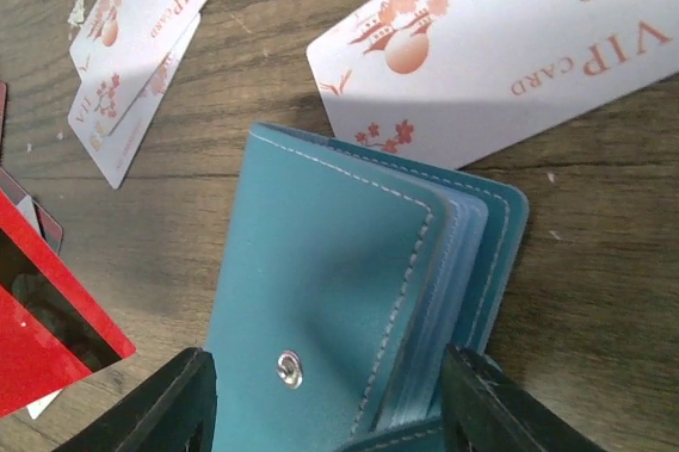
<question>left/right distance from the fingertips to the white VIP card near (530, 24)
[A] 4.7cm to the right [B] 4.7cm to the left</question>
<answer>A</answer>
<question>By how much, and which way, is the card holder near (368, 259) off to the side of the gripper?</question>
<answer>0.8cm to the right</answer>
<question>How far are the pincers' tips from the red VIP card near (29, 328)?
[A] 10.2cm [B] 1.6cm [C] 5.5cm [D] 2.9cm</question>
<answer>A</answer>
<question>How far in front of the tool tip does the white VIP card near (530, 24) sit along the gripper's axis, ignoring sideways offset?
[A] 2.7cm [B] 1.6cm [C] 4.6cm</question>
<answer>C</answer>
<question>What distance along the pointing axis separates the jaws from the card holder?</question>
<answer>1.1cm</answer>
<question>Using the camera on the wrist, should the hand be nudged up or down to point right at the card holder?
[A] up [B] down</question>
<answer>A</answer>
